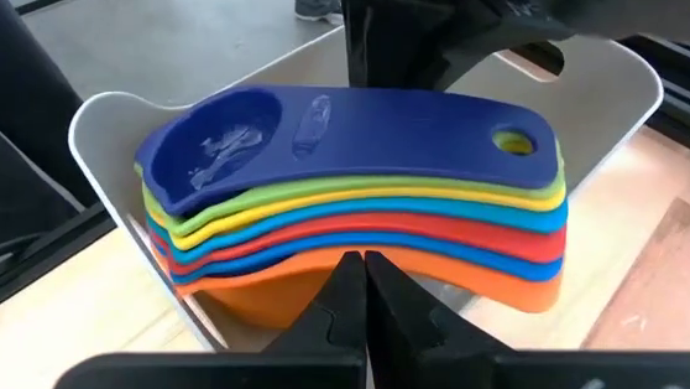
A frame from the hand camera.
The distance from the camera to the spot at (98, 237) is 20 cm.
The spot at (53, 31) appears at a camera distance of 154 cm.
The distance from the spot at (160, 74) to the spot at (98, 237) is 142 cm.
